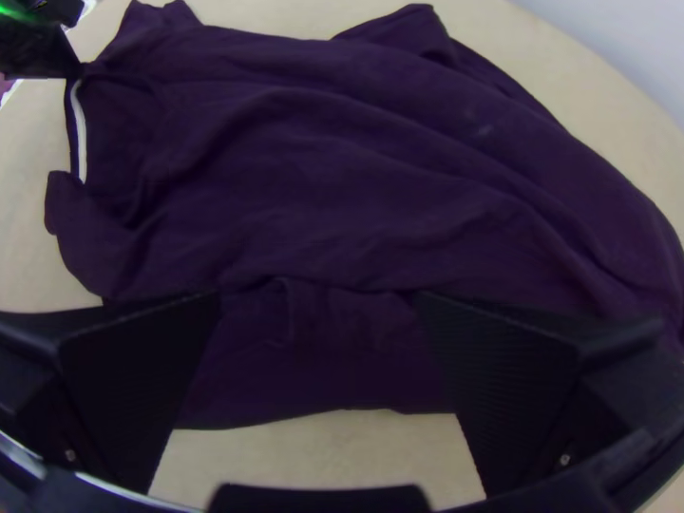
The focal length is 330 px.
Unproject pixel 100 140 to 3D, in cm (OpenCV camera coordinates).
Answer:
(-19.9, -9.0, 20.1)

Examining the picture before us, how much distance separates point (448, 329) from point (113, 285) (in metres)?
0.184

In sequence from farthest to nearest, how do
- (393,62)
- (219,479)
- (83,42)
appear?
(83,42)
(393,62)
(219,479)

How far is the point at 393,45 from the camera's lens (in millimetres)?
197

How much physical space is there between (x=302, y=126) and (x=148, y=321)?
163mm

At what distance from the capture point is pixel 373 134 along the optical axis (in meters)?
0.193

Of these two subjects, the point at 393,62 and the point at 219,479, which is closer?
the point at 219,479

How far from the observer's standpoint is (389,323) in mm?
166

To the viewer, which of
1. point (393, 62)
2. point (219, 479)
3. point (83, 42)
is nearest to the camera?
point (219, 479)

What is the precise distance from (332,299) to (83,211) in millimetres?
173

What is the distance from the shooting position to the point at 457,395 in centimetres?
8.7

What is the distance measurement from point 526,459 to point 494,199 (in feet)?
0.505

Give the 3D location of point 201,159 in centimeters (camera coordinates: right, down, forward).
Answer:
(-9.0, -6.1, 18.8)

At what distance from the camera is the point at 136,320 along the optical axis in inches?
2.36

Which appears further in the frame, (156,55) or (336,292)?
(156,55)

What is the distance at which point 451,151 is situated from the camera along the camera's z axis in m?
0.188

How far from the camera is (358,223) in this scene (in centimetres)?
18.2

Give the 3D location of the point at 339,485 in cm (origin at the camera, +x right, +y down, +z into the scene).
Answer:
(0.1, 13.7, 15.9)

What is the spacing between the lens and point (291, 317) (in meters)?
0.167

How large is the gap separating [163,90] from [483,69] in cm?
26.6

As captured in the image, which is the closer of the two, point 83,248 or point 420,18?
point 83,248

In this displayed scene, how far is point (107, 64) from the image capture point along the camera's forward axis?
21.2 centimetres

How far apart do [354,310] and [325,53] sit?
0.173 meters
